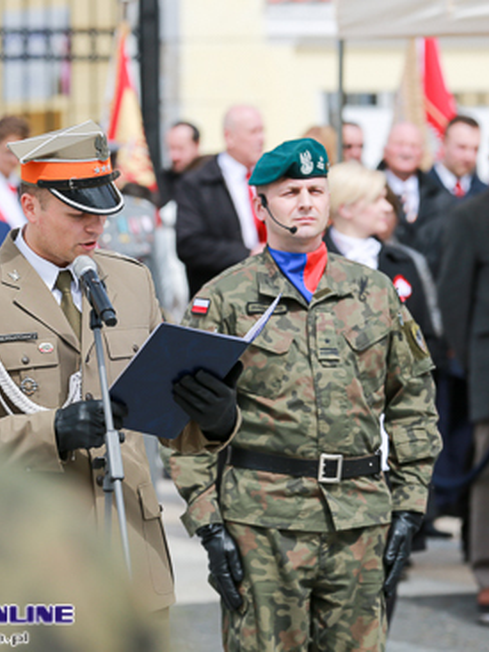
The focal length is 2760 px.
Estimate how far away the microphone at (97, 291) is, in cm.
640.4
